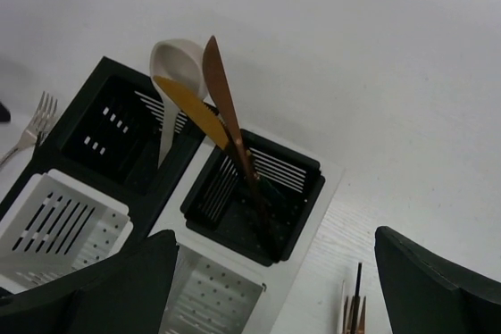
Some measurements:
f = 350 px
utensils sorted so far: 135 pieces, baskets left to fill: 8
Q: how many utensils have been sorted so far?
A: 135 pieces have been sorted so far.
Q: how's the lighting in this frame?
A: Fairly dim and greyish
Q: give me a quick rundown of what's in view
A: Black and white holders with slotted baskets sit on a white surface, with a few utensils standing in or leaning across them. A metal fork is at the left and some thin sticks are at the bottom right. Two dark gripper fingers come in from the bottom.
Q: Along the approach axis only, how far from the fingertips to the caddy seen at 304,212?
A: Roughly 2.7 inches ahead of the tips.
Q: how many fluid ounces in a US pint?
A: 16 US fluid ounces
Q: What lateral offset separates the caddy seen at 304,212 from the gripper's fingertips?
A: 0.7 inches to the right to line up with the caddy seen at 304,212.
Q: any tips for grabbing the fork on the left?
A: Take it by the handle and keep the gripper clear of the tines.
